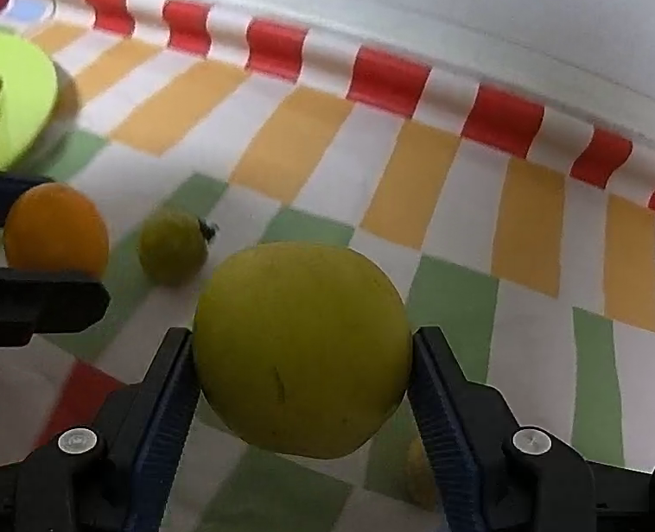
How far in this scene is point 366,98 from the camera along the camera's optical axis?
1.046ft

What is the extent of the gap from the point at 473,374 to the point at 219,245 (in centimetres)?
11.9

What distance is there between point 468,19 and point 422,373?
0.838 feet

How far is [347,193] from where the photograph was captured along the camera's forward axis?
0.263 m

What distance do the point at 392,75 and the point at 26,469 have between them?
0.287 metres

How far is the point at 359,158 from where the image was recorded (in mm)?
284

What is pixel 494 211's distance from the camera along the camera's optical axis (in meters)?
0.273

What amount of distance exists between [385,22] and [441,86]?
55 mm

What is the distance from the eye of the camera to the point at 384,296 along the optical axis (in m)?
0.108

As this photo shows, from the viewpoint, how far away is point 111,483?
74 millimetres

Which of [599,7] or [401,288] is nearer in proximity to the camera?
[401,288]

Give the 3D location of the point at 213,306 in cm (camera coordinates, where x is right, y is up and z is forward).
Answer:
(-2.3, -0.9, 10.8)

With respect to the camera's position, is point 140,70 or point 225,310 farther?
point 140,70

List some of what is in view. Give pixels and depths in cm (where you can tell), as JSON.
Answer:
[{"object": "large yellow-green fruit", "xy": [302, 349], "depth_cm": 9.8}, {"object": "small yellow fruit", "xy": [419, 461]}]

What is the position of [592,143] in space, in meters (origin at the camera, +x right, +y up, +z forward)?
(0.160, 0.069, 0.285)

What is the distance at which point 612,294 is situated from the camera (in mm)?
245

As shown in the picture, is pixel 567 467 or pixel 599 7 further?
pixel 599 7

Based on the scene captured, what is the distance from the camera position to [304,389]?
0.323 feet
